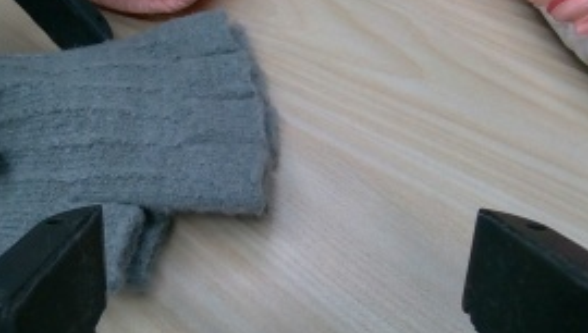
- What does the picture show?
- A folded grey ribbed knit item lies on a pale surface between two black gripper fingers, with bits of pink things at the top edge.
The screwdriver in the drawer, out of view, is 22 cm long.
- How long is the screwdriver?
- The screwdriver is 22 cm long.
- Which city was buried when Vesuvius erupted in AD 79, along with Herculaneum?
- Pompeii was buried along with Herculaneum.
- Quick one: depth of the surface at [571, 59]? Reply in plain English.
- Close to 20.1 centimetres.
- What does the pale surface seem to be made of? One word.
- Wood
